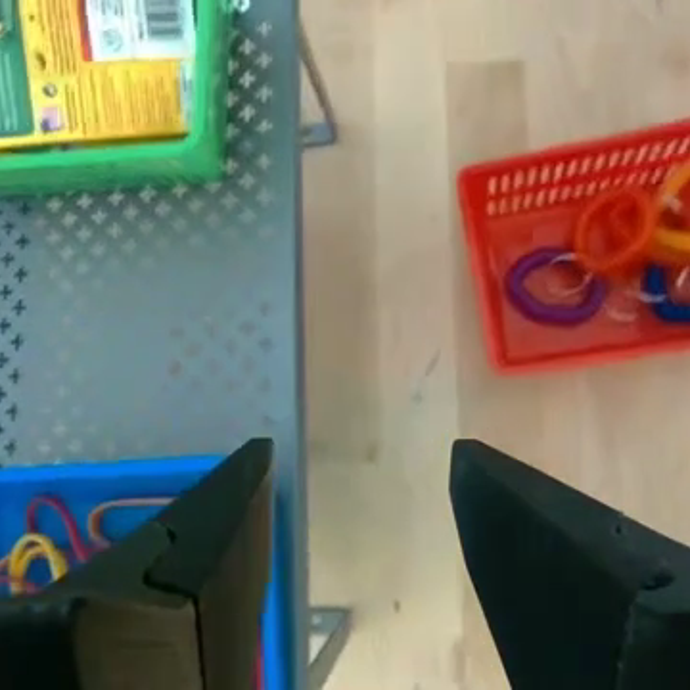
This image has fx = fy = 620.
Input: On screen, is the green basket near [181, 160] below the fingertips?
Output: no
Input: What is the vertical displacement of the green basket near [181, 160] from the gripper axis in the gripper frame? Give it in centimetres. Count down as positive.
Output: -4.3
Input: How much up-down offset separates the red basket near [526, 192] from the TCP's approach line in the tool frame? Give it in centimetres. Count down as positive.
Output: -2.0
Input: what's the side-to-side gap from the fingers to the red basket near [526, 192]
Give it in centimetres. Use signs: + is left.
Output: -11.2
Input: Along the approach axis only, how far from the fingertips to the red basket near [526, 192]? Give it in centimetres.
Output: 26.3
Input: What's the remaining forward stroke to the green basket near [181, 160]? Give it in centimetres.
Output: 15.2
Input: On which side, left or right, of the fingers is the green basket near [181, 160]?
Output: left
